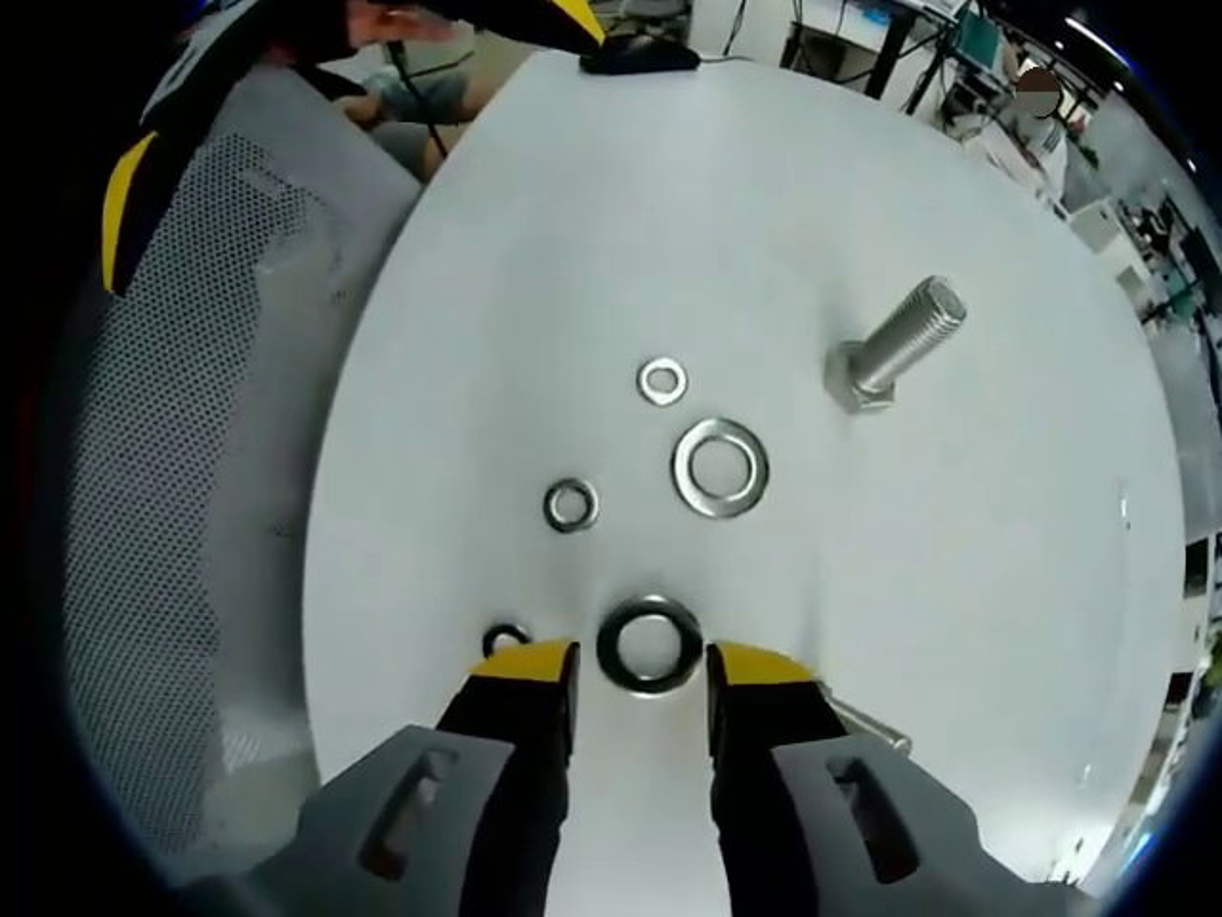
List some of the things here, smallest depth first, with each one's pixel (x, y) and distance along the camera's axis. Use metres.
- black rubber ring: [659, 606], 0.128 m
- silver hex bolt: [862, 377], 0.131 m
- silver metal washer: [695, 497], 0.136 m
- silver metal washer: [564, 486], 0.137 m
- silver metal washer: [644, 386], 0.146 m

